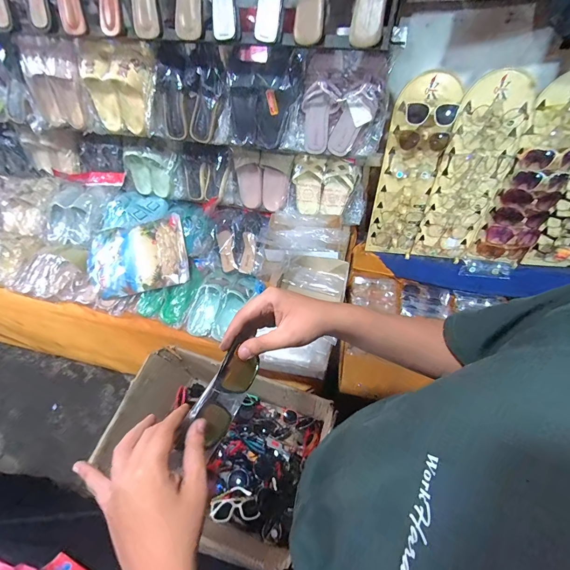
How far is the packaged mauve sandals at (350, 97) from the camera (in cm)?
77.1
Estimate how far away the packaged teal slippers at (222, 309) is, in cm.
95.4
